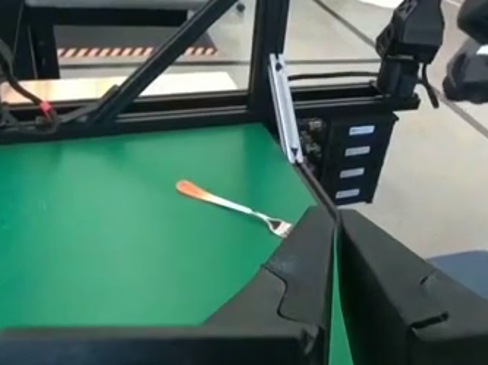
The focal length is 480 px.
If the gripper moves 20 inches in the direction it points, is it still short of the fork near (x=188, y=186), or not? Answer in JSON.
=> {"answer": false}
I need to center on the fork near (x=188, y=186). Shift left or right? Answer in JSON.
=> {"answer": "left"}
